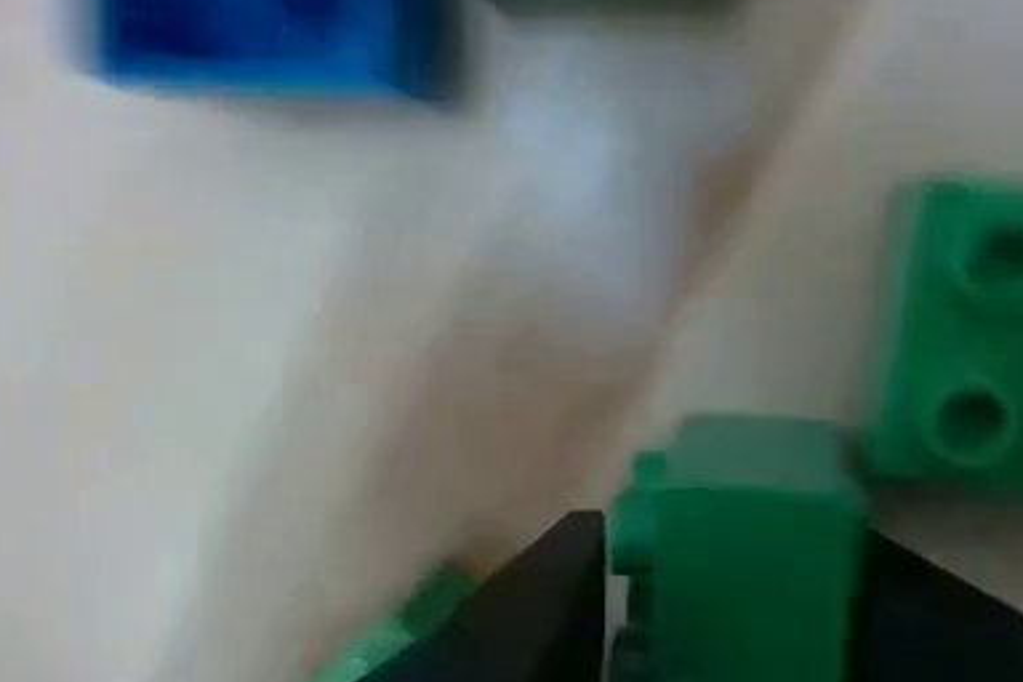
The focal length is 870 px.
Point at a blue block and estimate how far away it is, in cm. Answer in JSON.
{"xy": [246, 3], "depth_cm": 8.8}
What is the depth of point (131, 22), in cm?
9.0
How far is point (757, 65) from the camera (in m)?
0.105
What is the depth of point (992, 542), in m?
0.114
